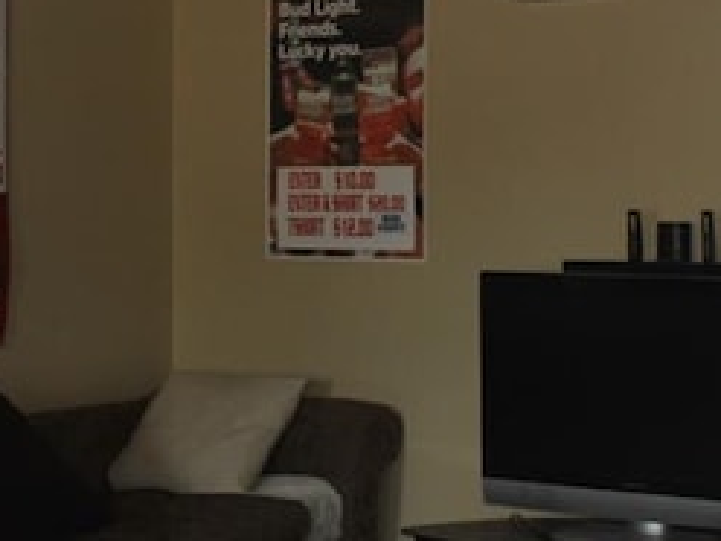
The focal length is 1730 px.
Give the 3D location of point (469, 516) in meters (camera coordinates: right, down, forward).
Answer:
(0.35, 0.78, 5.54)

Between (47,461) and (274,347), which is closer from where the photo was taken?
(47,461)

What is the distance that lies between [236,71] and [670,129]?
1574 mm

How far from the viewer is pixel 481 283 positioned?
5050mm

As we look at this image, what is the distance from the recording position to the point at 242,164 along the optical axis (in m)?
5.92

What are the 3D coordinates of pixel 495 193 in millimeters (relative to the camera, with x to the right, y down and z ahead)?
(424, -242, 5441)

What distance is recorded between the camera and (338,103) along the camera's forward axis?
571cm

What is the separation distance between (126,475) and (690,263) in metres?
1.85

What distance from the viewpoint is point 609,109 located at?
524 cm

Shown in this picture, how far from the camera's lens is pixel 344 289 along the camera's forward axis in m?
5.74

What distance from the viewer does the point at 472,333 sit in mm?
5500

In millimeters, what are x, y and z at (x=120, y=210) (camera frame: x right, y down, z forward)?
(-810, -201, 5811)

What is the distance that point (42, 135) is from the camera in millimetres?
5463

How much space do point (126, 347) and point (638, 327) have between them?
6.21 feet

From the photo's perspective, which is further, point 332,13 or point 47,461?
point 332,13

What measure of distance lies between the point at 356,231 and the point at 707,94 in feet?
4.12

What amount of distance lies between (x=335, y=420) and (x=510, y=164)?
0.98 m

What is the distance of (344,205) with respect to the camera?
18.7 ft

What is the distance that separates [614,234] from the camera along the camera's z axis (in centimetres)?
523

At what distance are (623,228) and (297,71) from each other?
1274 mm

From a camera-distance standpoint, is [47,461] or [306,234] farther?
[306,234]
